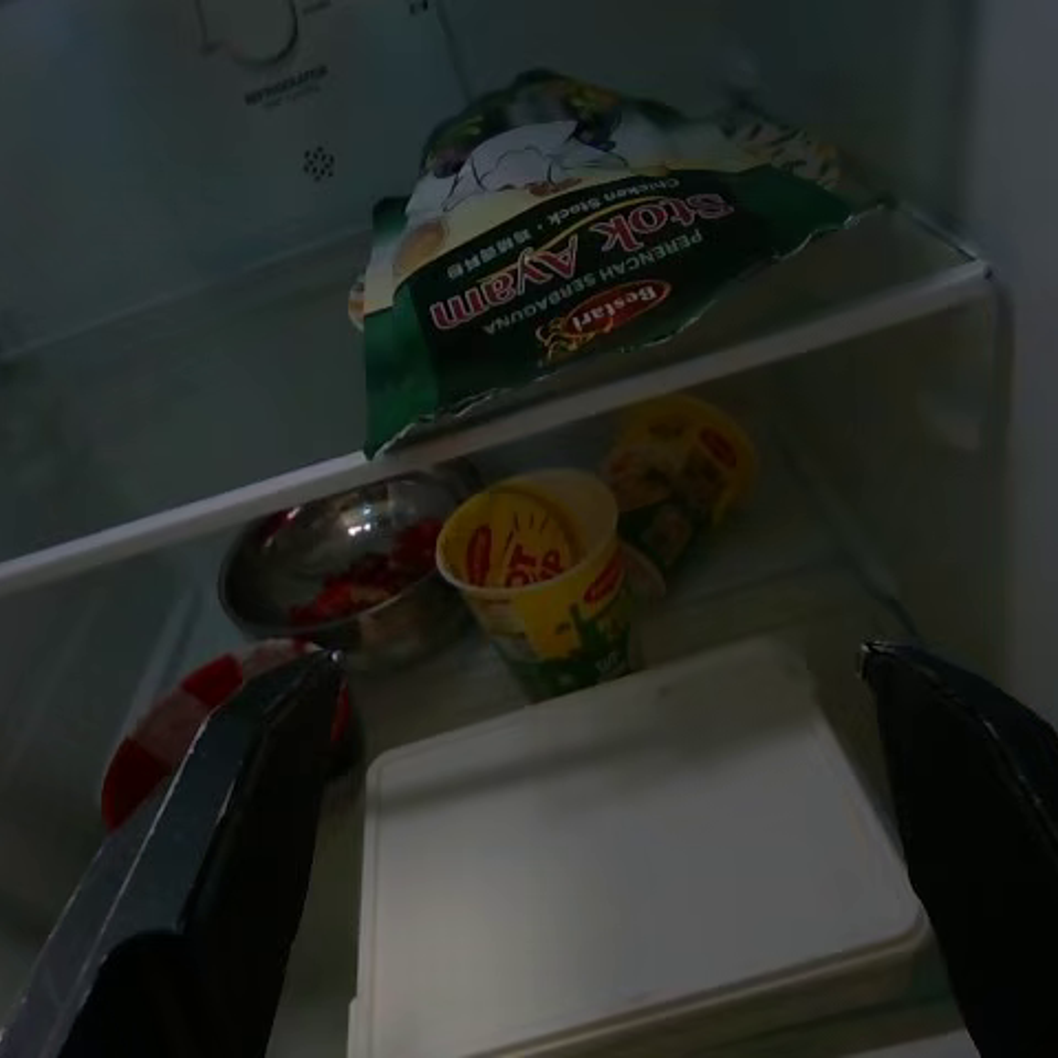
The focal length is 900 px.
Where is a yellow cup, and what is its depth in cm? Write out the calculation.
Position in the image: (560, 627)
Endpoints: (511, 479), (571, 691)
Size in pixels = √((571 - 511)² + (691 - 479)²) = 220 px
Physical size ≈ 10.7 cm
Distance from the camera = focal length · physical size / size in pixels = 900 · 10.7 / 220 = 43.8 cm
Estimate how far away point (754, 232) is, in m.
0.258
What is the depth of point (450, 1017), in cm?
32.5
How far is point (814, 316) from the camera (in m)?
0.257
